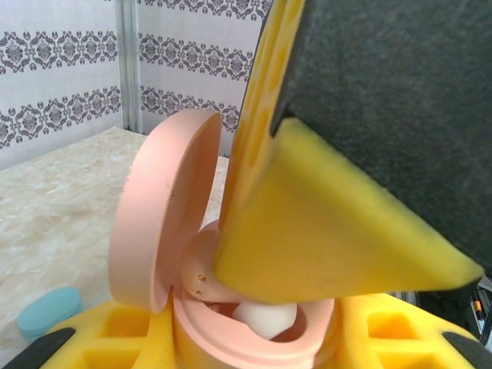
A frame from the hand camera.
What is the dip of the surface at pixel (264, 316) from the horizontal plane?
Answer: about 52°
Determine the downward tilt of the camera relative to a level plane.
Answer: about 29°
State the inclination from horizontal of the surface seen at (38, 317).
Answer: about 1°
